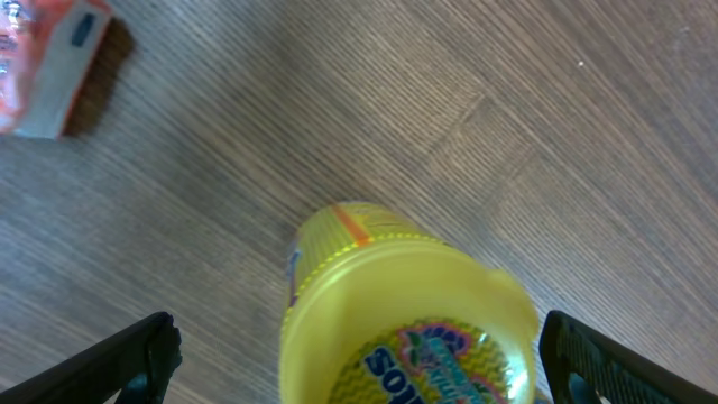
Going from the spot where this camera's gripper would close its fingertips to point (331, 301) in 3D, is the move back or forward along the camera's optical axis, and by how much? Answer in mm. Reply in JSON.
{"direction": "back", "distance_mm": 24}

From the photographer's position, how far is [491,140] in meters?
0.168

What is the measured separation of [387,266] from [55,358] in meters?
0.156

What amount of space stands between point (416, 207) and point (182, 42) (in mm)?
117

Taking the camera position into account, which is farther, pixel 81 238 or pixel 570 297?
pixel 570 297

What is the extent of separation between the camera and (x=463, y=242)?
17.2cm

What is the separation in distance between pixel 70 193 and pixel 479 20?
0.184m

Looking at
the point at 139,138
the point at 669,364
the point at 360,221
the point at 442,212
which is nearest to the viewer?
the point at 360,221

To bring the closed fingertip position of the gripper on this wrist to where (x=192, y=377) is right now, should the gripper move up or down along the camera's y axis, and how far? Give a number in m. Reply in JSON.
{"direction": "down", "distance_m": 0.042}

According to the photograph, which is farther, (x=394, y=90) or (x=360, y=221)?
(x=394, y=90)

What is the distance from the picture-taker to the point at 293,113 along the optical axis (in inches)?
5.94

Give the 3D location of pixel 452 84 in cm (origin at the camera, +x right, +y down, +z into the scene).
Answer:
(4.1, -5.3, 16.2)

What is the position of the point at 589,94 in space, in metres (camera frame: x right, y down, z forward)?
(0.111, -0.052, 0.175)

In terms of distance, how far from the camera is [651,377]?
0.062m

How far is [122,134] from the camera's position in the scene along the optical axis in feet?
0.460

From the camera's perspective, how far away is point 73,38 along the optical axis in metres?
0.120

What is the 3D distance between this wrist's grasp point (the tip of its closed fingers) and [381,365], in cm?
2.9

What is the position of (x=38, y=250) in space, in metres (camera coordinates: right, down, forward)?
(-0.125, 0.019, 0.140)

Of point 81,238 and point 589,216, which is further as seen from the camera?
point 589,216

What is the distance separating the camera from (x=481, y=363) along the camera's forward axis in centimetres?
7.0

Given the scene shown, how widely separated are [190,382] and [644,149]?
24.5 centimetres

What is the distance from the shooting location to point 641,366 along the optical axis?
6.5 centimetres

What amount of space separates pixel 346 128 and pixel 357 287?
97 millimetres

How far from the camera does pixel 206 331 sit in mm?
156

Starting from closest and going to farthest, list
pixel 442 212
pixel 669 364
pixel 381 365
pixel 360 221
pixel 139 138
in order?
pixel 381 365 < pixel 360 221 < pixel 139 138 < pixel 442 212 < pixel 669 364

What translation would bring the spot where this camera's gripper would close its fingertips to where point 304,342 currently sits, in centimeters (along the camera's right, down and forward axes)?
(-1.0, -0.7, -2.5)

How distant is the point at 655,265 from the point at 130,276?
0.848 feet
